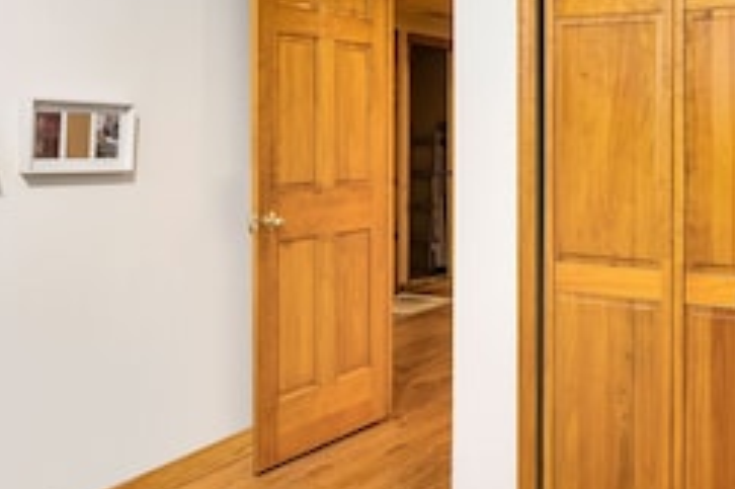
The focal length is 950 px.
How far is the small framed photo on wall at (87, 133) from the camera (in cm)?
304.9
